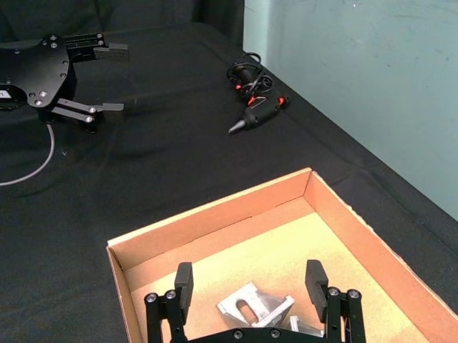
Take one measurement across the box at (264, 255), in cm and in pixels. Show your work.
Actual size ≈ 22.7 cm
Opposite edges: (109, 255), (397, 255)
Size in the image = 397 - 109 = 288 px
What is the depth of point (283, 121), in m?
0.409
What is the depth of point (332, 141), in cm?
38.1
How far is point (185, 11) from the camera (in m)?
0.725
